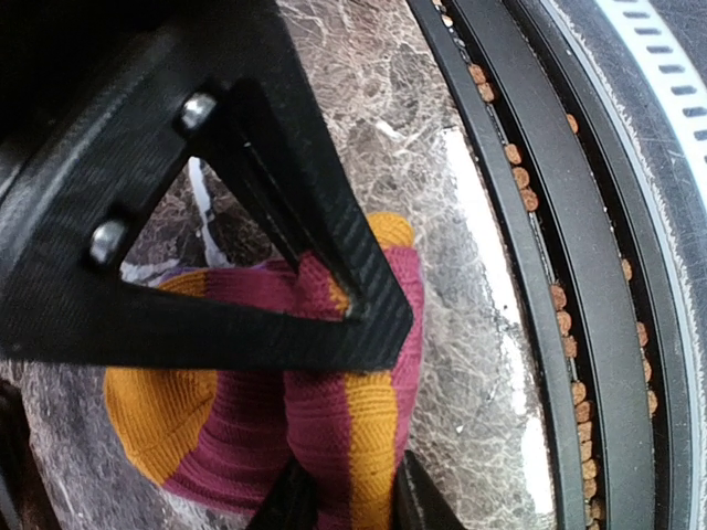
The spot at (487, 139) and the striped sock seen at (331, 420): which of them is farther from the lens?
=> The spot at (487, 139).
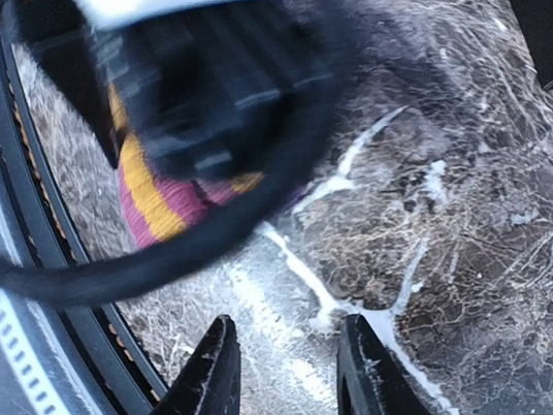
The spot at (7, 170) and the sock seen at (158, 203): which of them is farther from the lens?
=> The spot at (7, 170).
